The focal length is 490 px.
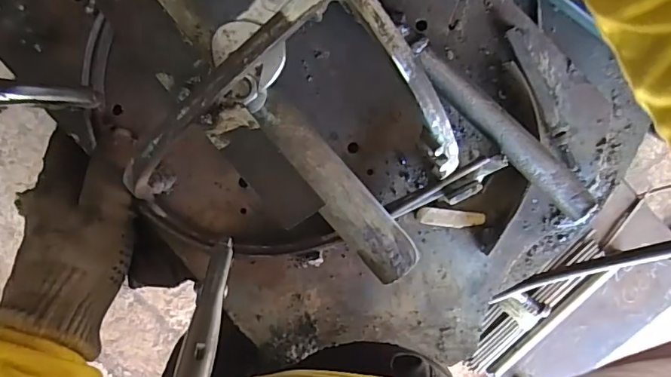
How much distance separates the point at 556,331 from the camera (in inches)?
27.03

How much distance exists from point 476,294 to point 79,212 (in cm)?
26.9

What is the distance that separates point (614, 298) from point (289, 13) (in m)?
0.657

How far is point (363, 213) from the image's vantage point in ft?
0.973

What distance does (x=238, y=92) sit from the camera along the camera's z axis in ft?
0.872

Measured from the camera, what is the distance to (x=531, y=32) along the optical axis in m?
0.337

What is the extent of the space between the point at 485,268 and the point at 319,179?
14.6 cm

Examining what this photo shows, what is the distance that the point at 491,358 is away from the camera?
66.0 cm

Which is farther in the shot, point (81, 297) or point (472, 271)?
point (472, 271)

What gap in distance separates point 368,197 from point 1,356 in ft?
0.732

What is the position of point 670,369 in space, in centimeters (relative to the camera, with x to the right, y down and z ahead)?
(10.4, 5.6, 15.2)

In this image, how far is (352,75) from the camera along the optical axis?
1.111 ft

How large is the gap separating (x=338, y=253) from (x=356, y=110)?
101 millimetres

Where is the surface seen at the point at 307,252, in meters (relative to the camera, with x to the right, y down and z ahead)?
(-0.019, 0.043, 0.331)

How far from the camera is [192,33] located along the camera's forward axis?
0.928 ft

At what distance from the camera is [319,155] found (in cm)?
29.3

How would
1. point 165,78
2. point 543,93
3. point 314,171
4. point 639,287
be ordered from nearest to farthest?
1. point 165,78
2. point 314,171
3. point 543,93
4. point 639,287

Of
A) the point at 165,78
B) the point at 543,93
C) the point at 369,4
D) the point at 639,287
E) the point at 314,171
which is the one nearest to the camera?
the point at 369,4

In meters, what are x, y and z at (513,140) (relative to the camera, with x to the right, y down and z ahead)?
(0.112, -0.030, 0.309)

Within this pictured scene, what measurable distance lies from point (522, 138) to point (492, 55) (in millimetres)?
69

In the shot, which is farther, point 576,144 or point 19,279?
point 576,144

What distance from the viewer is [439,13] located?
0.336m

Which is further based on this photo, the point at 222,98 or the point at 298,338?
the point at 298,338
